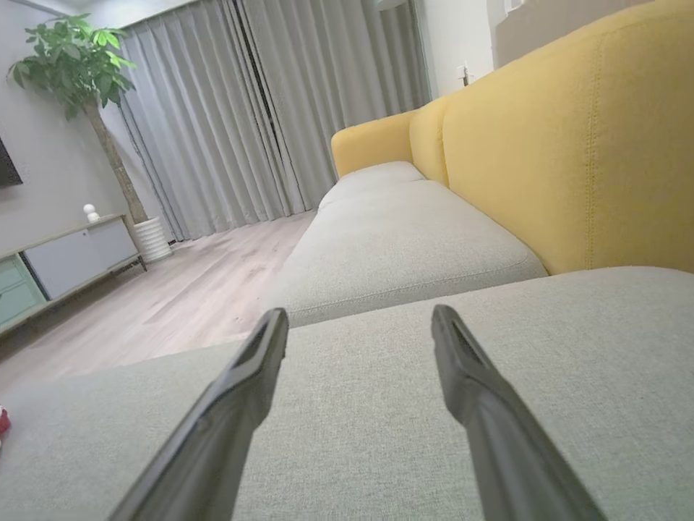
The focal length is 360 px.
Would you say the potted plant at [80, 58] lies more than 6 meters from where the camera is? Yes or no? no
whether pixel [210, 499] is farther from the viewer than pixel [126, 373]
Yes or no? no
Work out how far pixel [146, 239] is from the camera's viewpoint. I need it in meters. 3.16 meters
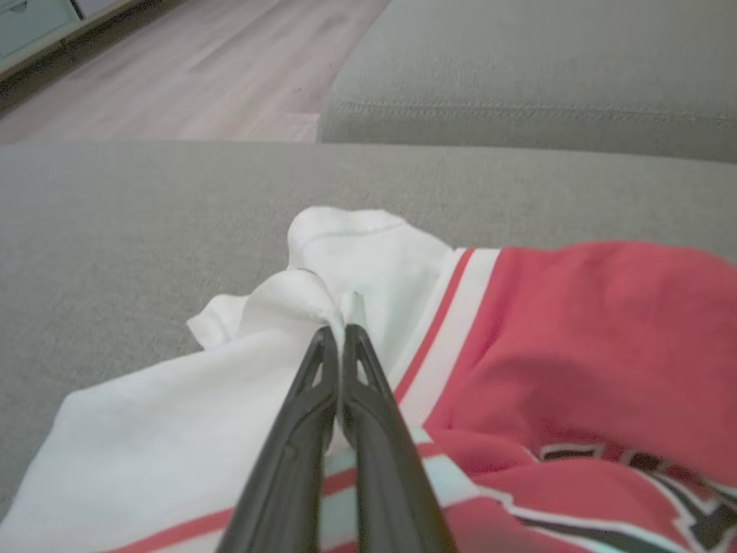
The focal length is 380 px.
Would you say the garment at [612, 322] lies more than 0.06 meters from where the camera is? Yes or no? yes
whether pixel [358, 270] is farther from the viewer than pixel [718, 249]
Yes or no? no
Work out how far pixel [592, 187] is from the camera's viewpoint. I need it in meters. 0.22 meters
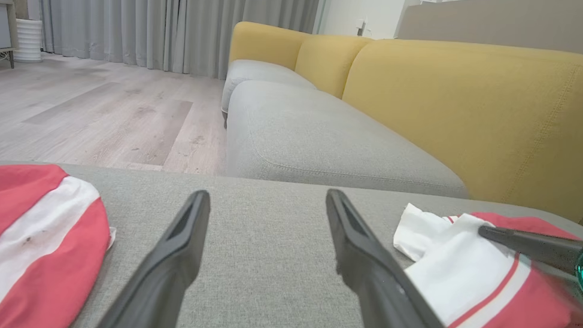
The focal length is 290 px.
Would you say the garment at [458, 271] lies more than 0.11 meters from where the camera is? Yes or no? yes
whether pixel [467, 55] is farther from the viewer than pixel [272, 58]
Yes or no? no
Work out how far pixel [247, 135] is from the camera's viewpoint. I need it in meters. 0.76 meters
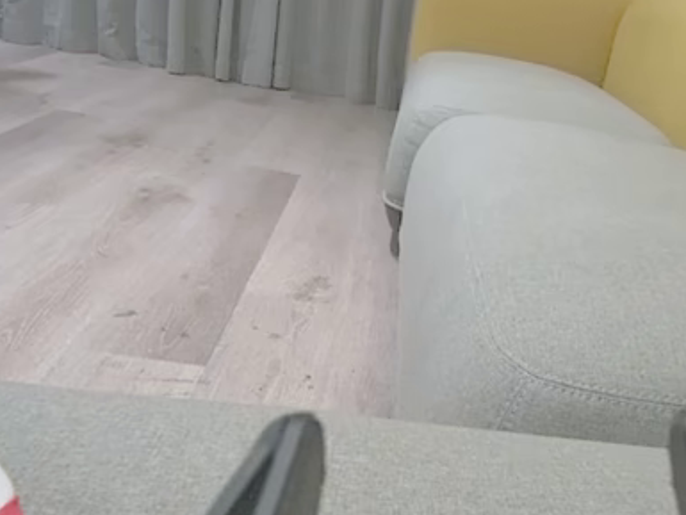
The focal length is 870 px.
Would you say pixel [8, 204] lies more than 0.7 meters from where the camera is? Yes or no? yes
whether pixel [391, 113] is farther from the viewer than pixel [383, 302]
Yes or no? yes
Work out how far pixel [193, 134] is from the camera's viewpoint. I need it in meters. 2.64 meters
